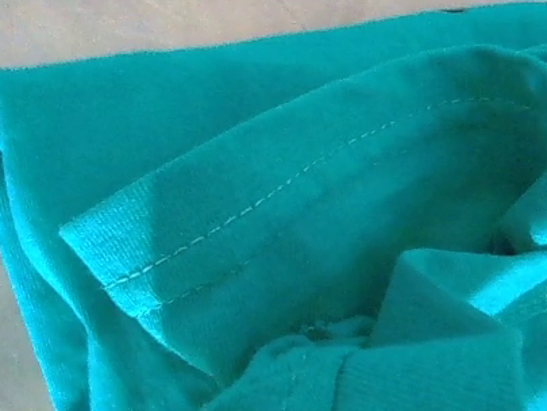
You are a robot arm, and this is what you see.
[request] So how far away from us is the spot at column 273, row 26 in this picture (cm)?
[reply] roughly 15.0cm
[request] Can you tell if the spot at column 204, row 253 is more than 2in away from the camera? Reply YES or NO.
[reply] YES
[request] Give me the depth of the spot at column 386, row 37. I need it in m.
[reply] roughly 0.159m
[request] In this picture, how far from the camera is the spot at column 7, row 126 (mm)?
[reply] roughly 108mm
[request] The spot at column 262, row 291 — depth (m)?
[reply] roughly 0.099m
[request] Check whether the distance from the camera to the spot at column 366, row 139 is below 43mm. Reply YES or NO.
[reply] NO
